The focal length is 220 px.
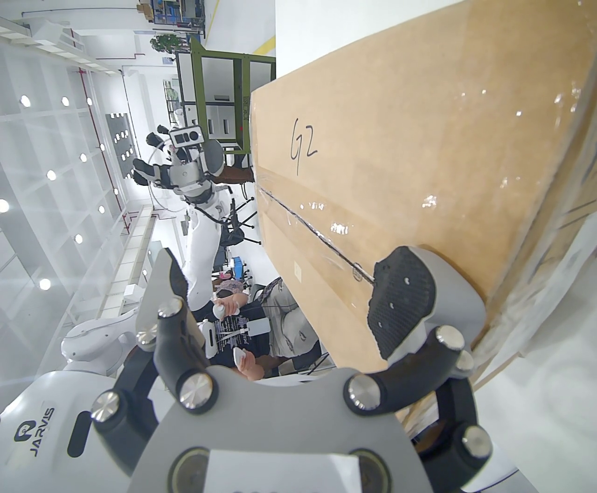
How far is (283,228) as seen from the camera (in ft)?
0.847

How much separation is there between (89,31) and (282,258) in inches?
276.70

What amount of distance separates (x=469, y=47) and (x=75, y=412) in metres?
0.598

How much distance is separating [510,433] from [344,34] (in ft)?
1.846

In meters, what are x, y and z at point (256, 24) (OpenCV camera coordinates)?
(-0.398, -2.344, 2.297)

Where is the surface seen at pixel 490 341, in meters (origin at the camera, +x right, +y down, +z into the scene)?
(0.076, 0.039, 0.079)

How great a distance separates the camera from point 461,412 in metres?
0.061

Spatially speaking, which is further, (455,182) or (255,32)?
(255,32)

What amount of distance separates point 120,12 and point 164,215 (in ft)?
14.568

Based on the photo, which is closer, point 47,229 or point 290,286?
point 290,286

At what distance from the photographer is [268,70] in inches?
62.96

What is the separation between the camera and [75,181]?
4.659 meters

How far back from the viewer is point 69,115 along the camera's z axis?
182.14 inches

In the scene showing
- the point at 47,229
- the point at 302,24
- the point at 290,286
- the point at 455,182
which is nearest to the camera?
the point at 455,182

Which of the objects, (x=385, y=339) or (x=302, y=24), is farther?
(x=302, y=24)

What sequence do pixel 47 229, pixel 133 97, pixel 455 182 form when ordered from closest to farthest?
1. pixel 455 182
2. pixel 47 229
3. pixel 133 97

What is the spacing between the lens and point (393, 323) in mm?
79

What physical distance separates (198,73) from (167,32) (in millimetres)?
4925

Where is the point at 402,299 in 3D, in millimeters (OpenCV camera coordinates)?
(39, 22, 77)

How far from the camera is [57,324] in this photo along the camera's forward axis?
3704 millimetres

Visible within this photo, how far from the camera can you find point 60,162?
4.297 metres

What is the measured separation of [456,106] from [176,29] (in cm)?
658.8

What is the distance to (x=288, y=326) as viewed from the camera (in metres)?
1.043
